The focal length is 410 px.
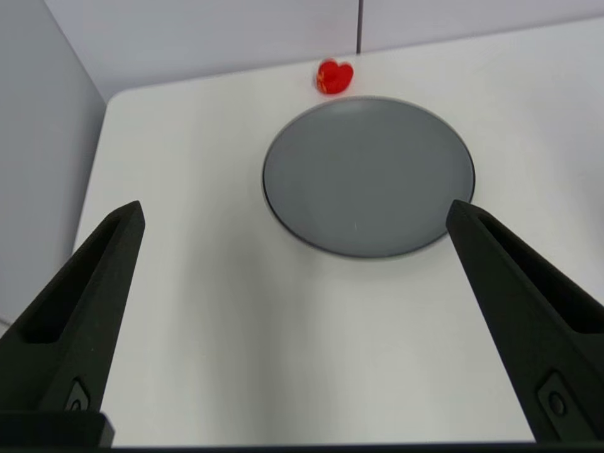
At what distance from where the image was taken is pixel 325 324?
0.385 meters

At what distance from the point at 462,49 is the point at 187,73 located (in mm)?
394

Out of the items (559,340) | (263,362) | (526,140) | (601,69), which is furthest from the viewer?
(601,69)

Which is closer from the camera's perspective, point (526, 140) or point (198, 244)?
point (198, 244)

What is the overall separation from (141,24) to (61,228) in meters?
0.292

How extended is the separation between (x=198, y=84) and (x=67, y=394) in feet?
1.915

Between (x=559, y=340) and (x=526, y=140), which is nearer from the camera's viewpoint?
(x=559, y=340)

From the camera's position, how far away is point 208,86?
1.916ft

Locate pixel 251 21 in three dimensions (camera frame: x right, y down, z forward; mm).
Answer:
(-69, -276, 543)

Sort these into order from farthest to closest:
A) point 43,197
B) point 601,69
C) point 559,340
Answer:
point 601,69 > point 43,197 > point 559,340

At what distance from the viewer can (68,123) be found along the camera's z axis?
49.5 centimetres

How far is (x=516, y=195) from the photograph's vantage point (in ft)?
1.469

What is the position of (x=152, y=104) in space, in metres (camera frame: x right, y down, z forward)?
(-0.217, -0.176, 0.572)

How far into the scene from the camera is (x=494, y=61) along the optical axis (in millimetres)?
562

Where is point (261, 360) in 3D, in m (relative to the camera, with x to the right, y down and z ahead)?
(-0.038, 0.124, 0.370)

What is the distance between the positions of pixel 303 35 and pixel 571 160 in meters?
0.365

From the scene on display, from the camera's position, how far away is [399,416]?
339 mm

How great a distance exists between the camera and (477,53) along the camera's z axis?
1.882ft

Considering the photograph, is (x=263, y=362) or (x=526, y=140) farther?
(x=526, y=140)

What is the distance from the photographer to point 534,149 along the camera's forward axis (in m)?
0.478

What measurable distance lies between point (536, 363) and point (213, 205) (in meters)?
0.416

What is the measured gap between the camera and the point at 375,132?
0.496 meters

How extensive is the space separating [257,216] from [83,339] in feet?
1.258
